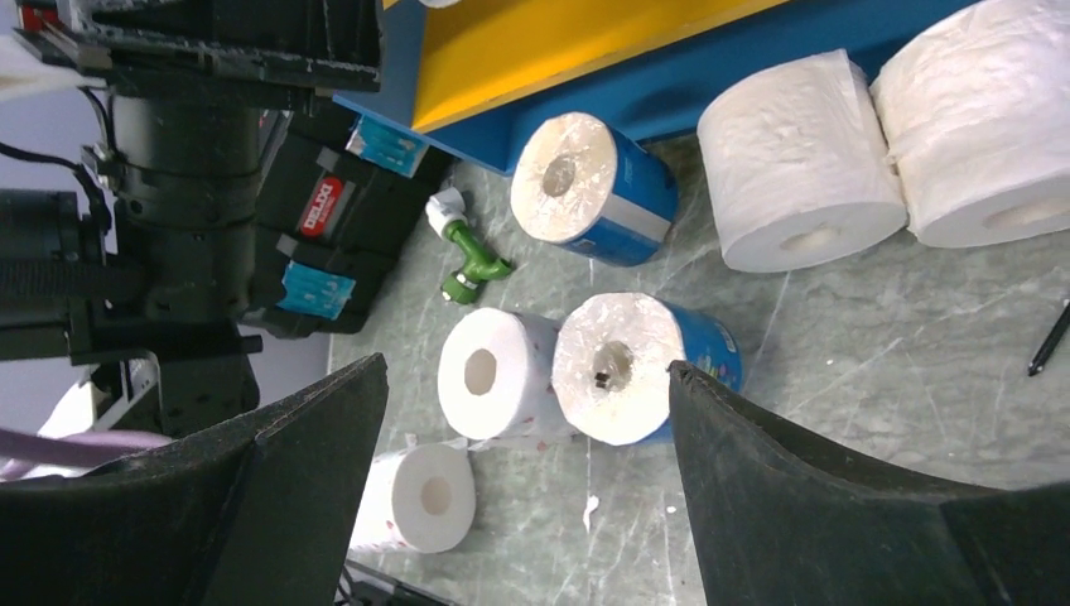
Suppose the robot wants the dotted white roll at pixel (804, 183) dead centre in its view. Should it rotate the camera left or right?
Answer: right
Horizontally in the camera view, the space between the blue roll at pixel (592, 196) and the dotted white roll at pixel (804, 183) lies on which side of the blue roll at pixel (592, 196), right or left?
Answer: right
